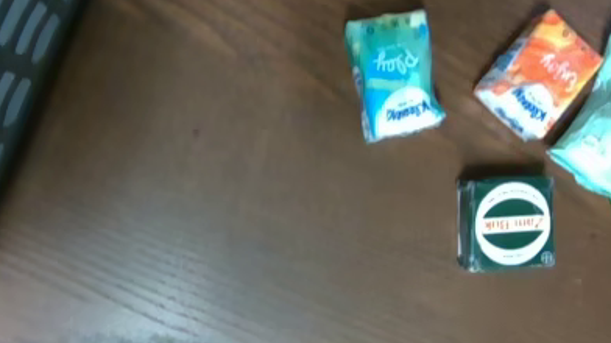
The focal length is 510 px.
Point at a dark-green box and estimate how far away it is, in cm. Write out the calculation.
Position in the image: (504, 203)
Endpoints: (459, 224), (553, 222)
Size in pixels = sqrt((553 - 459)^2 + (224 - 222)^2) = 94 px
True size ≈ 6.5 cm
Depth = focal length * true size / size in pixels = 510 * 6.5 / 94 = 35.3 cm
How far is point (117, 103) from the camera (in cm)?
31.6
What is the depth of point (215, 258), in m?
0.333
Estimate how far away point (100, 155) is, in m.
0.316
